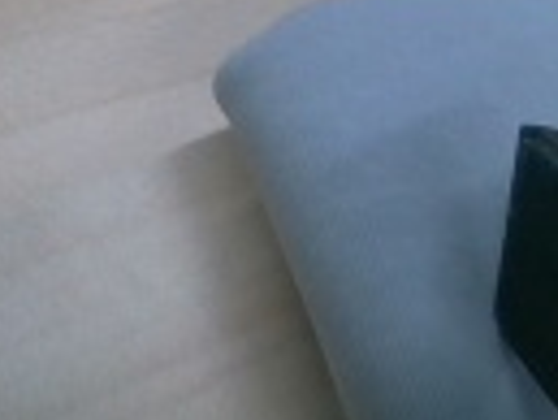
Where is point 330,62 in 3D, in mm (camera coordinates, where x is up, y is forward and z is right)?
(17, 111, 6)

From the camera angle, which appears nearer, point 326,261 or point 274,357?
point 326,261

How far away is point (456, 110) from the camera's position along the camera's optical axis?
115 mm

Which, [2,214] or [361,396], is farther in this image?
[2,214]

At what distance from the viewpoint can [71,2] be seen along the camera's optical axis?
0.130m

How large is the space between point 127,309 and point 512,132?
52 millimetres

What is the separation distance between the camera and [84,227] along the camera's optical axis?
12.2cm

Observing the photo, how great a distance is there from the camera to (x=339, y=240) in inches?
3.98

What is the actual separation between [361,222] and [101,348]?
3.8cm

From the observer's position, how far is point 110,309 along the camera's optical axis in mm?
120

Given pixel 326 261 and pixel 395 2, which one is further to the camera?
pixel 395 2

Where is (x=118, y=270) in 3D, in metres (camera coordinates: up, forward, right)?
(-0.008, 0.121, -0.021)

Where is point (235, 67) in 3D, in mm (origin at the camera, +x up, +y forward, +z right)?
(17, 114, -5)

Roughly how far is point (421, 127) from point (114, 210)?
4.1cm

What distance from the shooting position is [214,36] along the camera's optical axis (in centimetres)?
13.5

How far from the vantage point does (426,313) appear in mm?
101

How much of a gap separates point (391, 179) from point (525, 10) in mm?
39

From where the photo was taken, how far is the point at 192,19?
13.5 centimetres

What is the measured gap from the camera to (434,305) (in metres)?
0.102

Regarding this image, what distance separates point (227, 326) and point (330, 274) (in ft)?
0.092

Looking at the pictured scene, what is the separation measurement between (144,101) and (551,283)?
60 mm
